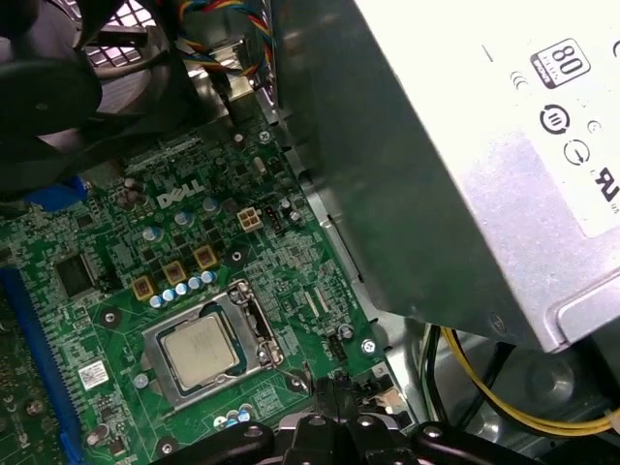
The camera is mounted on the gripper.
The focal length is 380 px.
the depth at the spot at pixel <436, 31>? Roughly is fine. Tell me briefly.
About 3 in.
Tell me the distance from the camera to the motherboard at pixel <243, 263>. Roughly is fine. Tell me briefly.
Estimated at 8 in.
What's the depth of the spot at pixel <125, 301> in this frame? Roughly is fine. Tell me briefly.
Somewhere near 8 in.
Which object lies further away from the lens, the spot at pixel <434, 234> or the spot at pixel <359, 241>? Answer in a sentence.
The spot at pixel <359, 241> is further away.
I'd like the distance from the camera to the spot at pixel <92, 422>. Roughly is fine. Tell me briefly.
8 in, roughly.
